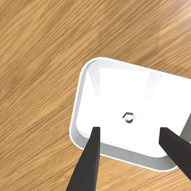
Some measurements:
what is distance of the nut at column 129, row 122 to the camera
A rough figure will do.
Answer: 0.24 m
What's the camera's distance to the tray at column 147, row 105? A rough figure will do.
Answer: 0.23 m
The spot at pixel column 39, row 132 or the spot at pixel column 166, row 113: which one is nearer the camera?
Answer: The spot at pixel column 166, row 113
